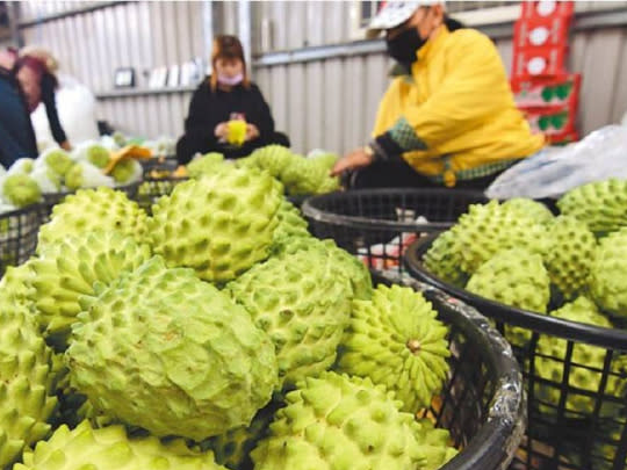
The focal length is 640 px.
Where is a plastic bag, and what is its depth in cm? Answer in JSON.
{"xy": [67, 114], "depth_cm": 260.0}
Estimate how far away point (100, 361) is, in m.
0.374
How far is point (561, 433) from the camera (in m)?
0.493
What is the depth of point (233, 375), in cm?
36.9
